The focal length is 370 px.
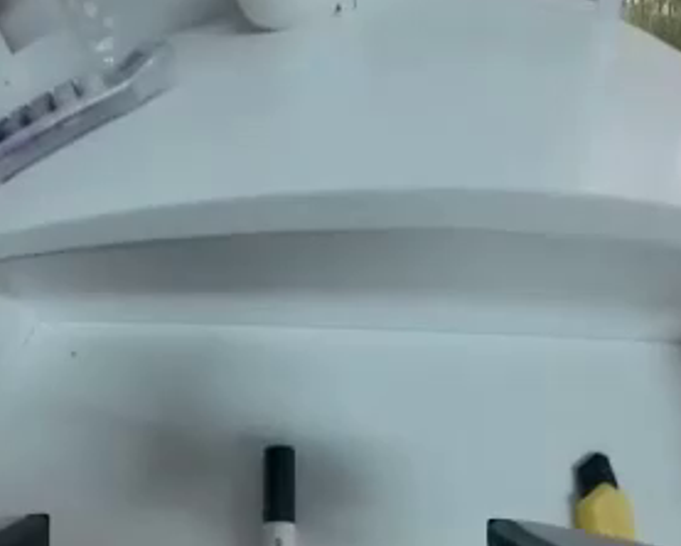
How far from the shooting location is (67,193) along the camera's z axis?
0.154 m

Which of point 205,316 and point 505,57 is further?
point 205,316

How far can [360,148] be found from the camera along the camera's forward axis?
13.5 cm

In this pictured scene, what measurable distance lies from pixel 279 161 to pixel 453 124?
6.7cm

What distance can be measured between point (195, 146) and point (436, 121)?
102 mm

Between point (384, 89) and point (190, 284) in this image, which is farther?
point (190, 284)

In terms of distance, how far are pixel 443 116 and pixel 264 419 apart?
6.76 inches

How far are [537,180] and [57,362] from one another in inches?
12.54

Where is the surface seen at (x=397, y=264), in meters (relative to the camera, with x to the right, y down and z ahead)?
(0.030, -0.005, 0.197)

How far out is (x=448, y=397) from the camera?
19.2cm

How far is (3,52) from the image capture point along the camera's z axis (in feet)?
1.774

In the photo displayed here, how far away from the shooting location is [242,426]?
190 millimetres

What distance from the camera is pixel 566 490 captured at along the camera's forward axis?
0.155 meters

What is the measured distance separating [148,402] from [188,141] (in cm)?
15.8

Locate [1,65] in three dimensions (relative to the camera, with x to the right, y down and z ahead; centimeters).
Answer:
(-65.8, -47.2, 53.9)

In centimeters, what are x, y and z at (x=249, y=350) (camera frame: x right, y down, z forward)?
(-5.7, 4.8, 22.3)

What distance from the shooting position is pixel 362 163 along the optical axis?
0.421ft

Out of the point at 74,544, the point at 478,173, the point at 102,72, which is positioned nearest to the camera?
the point at 478,173

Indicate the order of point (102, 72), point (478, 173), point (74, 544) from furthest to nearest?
point (102, 72), point (74, 544), point (478, 173)

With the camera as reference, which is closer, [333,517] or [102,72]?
[333,517]

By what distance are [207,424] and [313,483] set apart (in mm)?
72

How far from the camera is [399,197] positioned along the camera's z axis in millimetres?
124

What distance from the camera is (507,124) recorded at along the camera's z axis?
0.140 metres
